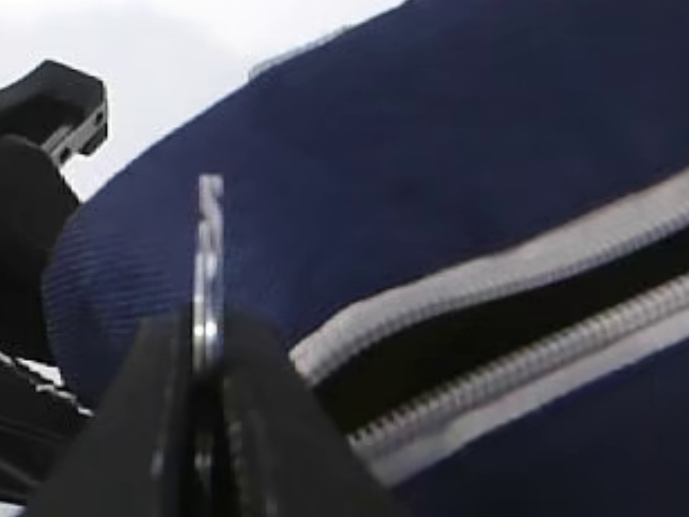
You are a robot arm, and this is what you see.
Judge whether the spot at pixel (251, 502) lies more than 100 mm away from the camera. Answer yes or no.

No

What's the distance from my viewpoint to the spot at pixel (50, 489)? Tell me briefly.

The spot at pixel (50, 489) appears at a camera distance of 83 mm.

What distance is the spot at pixel (385, 462) from the camera at? Tell me briefly.

The camera sees the spot at pixel (385, 462) at a depth of 135 mm.

